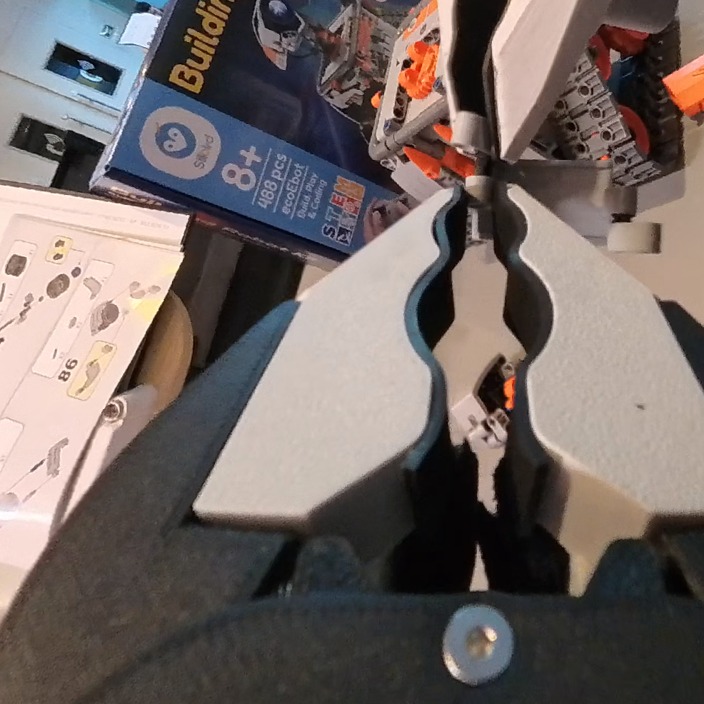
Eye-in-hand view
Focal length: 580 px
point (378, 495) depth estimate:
7 cm
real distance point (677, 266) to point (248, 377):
23 cm
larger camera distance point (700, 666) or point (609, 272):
Point (609, 272)
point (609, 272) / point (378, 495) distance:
5 cm
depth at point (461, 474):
32 cm
